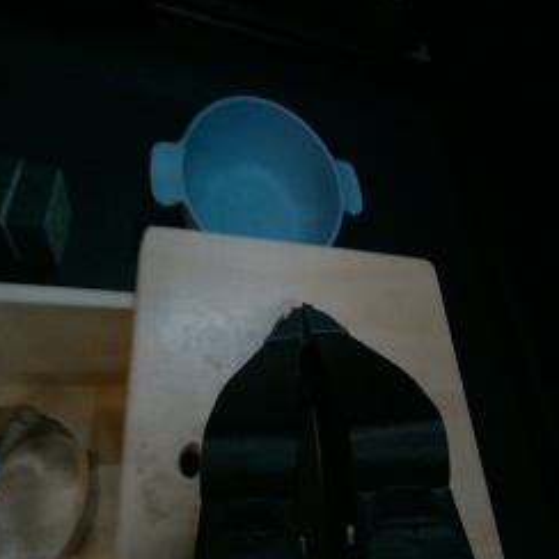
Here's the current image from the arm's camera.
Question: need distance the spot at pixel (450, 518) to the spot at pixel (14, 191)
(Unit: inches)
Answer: 9.9 in

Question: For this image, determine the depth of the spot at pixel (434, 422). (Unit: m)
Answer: 0.072 m

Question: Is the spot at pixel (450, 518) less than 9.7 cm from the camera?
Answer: Yes

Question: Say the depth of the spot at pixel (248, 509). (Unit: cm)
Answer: 7.0 cm

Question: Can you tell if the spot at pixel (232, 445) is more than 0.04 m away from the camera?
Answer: Yes

